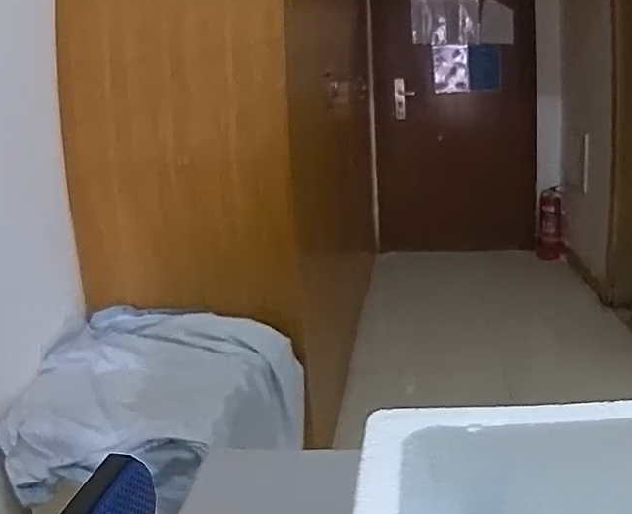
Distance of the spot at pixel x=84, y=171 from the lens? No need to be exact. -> 144 centimetres.
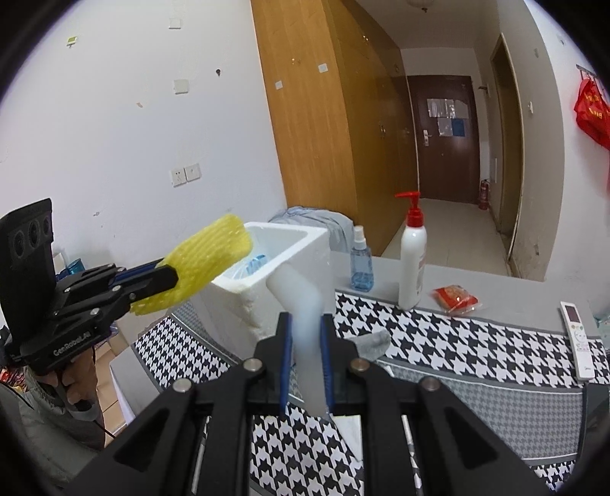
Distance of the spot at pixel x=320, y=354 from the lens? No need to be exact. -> 12 centimetres.
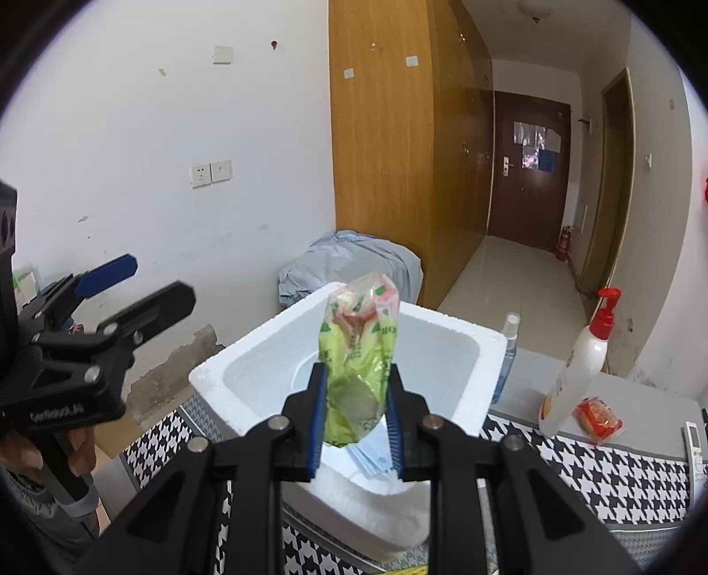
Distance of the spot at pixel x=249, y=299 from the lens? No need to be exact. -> 121 centimetres.
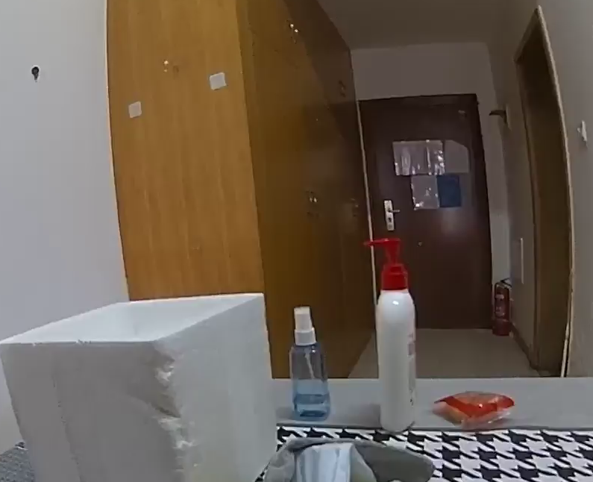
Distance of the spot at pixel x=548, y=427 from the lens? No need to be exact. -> 40 centimetres.
